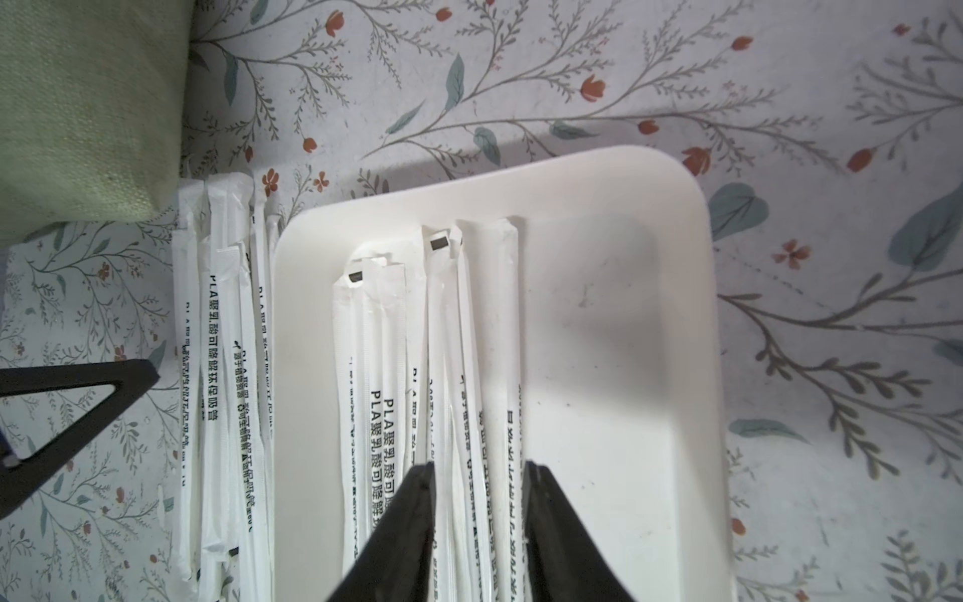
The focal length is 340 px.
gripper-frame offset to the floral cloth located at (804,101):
13 centimetres right, 9 centimetres up and 9 centimetres forward
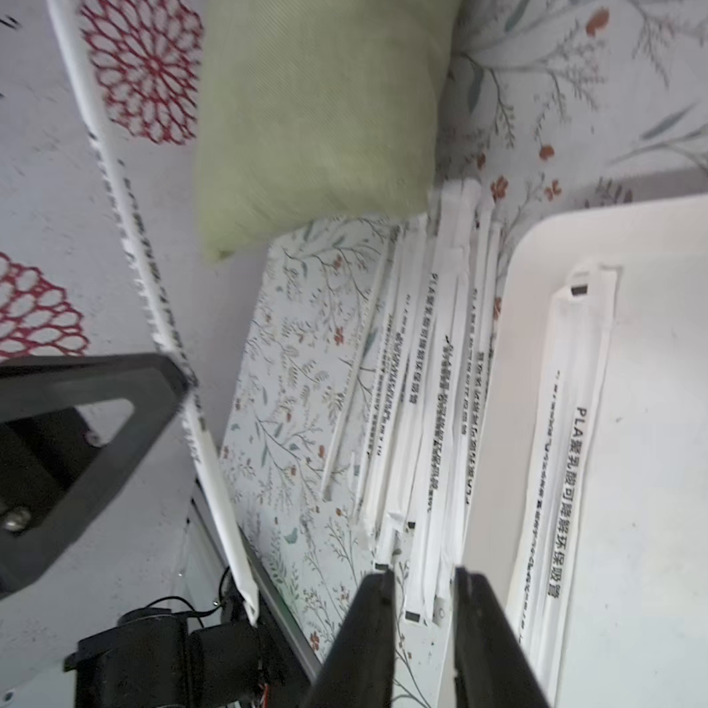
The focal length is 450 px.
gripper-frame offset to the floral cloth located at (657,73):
12 centimetres right, 10 centimetres up and 21 centimetres forward
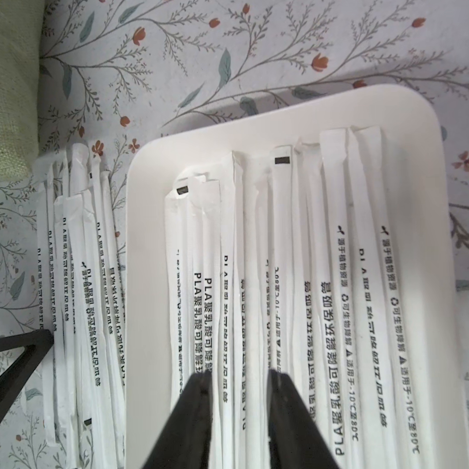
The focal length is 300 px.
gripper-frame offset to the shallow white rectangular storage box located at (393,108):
8 centimetres right, 7 centimetres up and 10 centimetres forward
